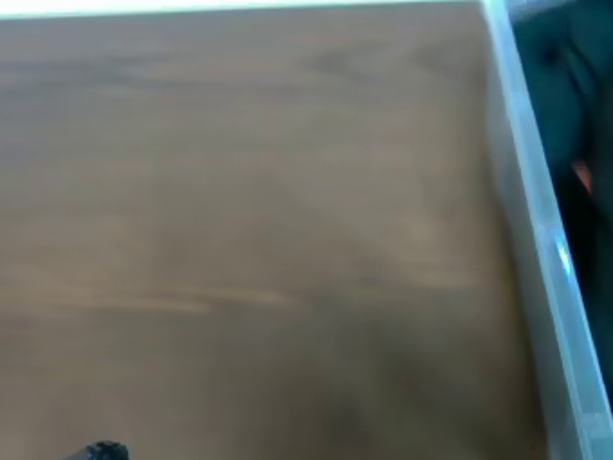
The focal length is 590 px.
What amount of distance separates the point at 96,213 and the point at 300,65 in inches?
8.44

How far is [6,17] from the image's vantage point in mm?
632

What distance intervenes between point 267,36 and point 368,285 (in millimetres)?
296

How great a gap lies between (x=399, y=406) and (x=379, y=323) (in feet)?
0.181

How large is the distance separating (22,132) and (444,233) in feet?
1.151

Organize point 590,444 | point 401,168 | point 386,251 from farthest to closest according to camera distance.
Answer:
point 401,168 → point 386,251 → point 590,444

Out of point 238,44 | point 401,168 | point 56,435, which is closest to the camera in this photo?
point 56,435

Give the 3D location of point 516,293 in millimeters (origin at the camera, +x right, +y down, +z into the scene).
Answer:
(134, 40, 357)

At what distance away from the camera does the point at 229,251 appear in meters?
0.409

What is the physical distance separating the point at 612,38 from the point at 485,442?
0.774ft

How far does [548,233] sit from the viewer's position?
0.713 ft

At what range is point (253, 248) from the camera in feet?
1.339

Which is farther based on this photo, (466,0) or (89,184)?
(466,0)

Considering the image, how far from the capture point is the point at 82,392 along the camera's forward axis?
35.7cm

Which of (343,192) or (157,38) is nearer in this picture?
(343,192)

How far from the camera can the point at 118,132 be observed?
501 millimetres

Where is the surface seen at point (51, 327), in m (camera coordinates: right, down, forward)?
(-0.156, 0.061, 0.389)

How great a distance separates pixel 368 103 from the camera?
489 millimetres

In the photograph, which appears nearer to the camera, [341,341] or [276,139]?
[341,341]

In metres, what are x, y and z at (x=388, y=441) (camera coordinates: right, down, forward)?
(0.045, 0.115, 0.311)

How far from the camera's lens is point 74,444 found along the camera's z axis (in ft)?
1.108

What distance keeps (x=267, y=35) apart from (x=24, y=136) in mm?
224

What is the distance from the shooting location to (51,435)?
0.343m
